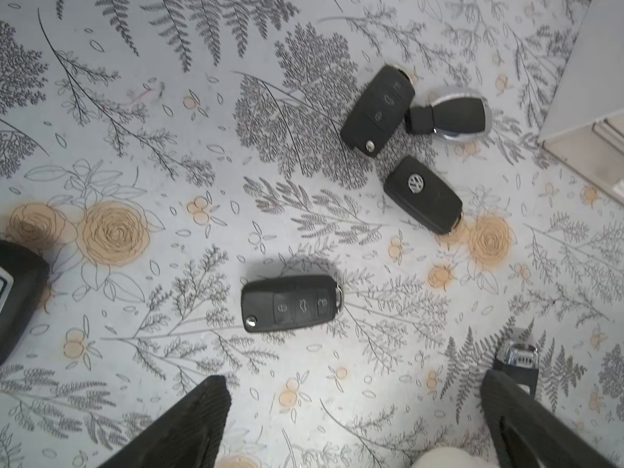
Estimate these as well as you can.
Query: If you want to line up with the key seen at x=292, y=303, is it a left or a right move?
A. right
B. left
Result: B
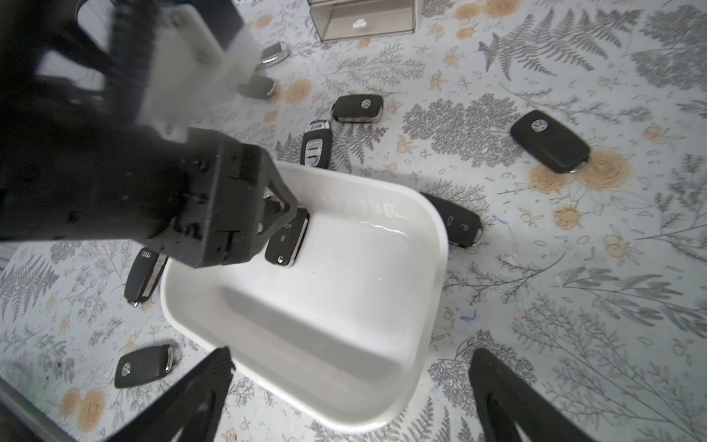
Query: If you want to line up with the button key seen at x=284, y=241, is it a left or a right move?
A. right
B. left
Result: B
